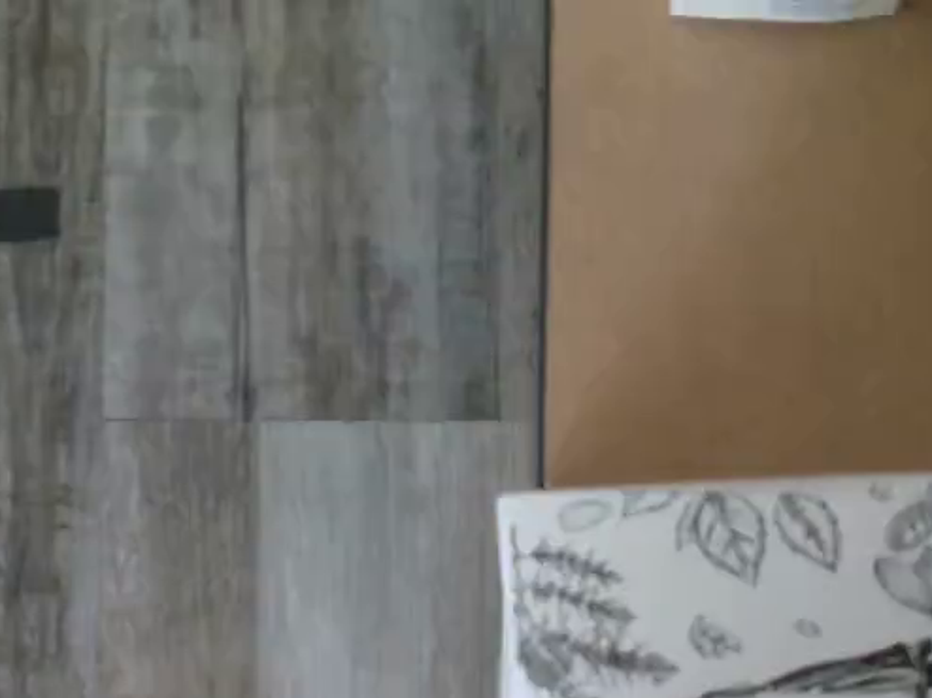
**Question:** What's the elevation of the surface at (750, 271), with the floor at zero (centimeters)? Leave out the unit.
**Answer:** 7.4

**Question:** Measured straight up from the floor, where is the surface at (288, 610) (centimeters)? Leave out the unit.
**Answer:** 0.0

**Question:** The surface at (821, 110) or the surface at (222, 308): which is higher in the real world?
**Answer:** surface at (821, 110)

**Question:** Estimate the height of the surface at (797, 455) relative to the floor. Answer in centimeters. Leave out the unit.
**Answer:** 7.3

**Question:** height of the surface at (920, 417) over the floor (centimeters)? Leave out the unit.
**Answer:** 7.4

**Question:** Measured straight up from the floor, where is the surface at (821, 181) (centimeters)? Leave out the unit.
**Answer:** 7.5

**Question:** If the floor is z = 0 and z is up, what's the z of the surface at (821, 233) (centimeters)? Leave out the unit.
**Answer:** 7.5

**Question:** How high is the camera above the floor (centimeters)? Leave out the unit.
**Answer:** 37.6

